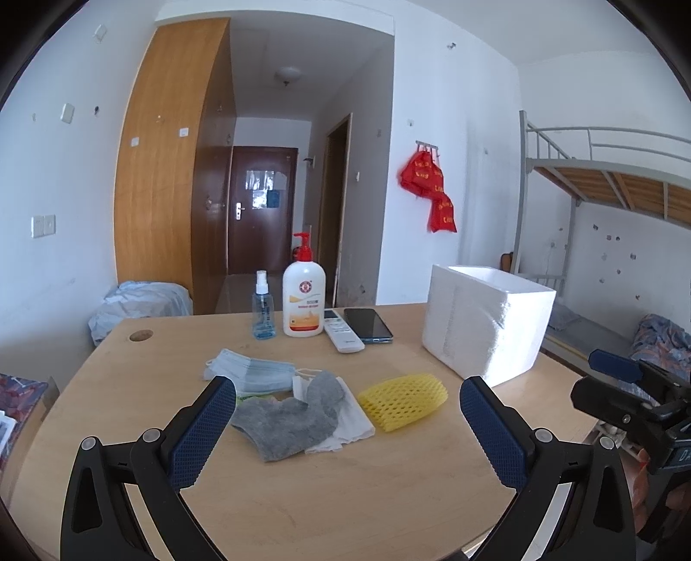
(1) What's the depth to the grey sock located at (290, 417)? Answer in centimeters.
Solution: The grey sock located at (290, 417) sits about 26.8 centimetres away.
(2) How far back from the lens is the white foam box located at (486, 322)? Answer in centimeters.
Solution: It's roughly 34.8 centimetres from the lens.
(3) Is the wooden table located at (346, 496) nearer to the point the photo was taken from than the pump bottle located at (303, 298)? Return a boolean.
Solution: True
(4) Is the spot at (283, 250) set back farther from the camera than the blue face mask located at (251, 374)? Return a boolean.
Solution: True
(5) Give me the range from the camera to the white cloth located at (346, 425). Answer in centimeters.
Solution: Maybe 28.6 centimetres.
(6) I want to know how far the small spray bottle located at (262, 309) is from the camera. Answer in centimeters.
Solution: Roughly 47.4 centimetres from the viewpoint.
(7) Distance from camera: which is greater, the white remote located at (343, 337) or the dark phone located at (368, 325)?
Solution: The dark phone.
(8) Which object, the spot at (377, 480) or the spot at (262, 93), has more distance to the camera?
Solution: My answer is the spot at (262, 93).
